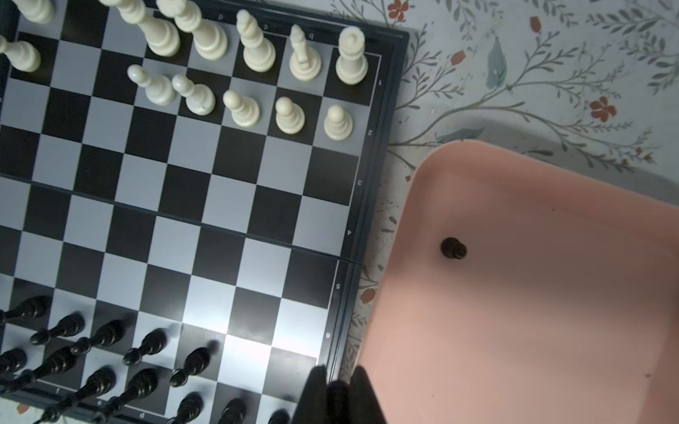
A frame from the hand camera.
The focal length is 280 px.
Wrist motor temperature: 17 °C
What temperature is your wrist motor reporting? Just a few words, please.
17 °C
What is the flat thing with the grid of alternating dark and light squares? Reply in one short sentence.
It's a chessboard.
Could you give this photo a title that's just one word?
Chess
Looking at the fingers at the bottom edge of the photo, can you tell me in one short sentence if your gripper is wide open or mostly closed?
My gripper looks mostly closed.
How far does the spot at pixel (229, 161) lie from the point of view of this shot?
6.5 inches
